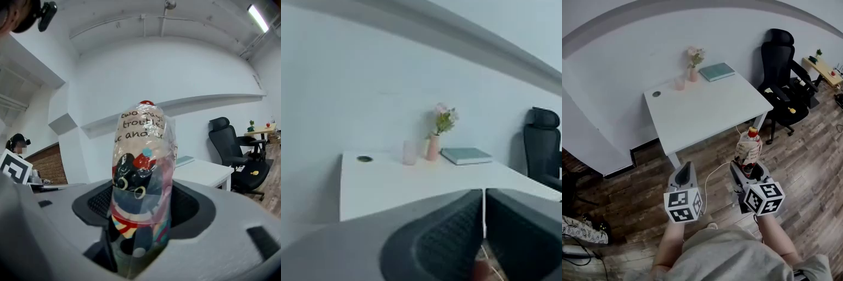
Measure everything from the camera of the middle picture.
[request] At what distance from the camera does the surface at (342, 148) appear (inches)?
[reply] approximately 34.6 in
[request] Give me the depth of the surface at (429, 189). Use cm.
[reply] approximately 65.1 cm
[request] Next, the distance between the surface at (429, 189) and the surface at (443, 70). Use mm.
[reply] approximately 622 mm
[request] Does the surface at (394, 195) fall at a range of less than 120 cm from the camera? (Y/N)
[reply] Y
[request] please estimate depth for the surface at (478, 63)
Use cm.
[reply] approximately 98.3 cm
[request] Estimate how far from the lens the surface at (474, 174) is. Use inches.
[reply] approximately 32.4 in
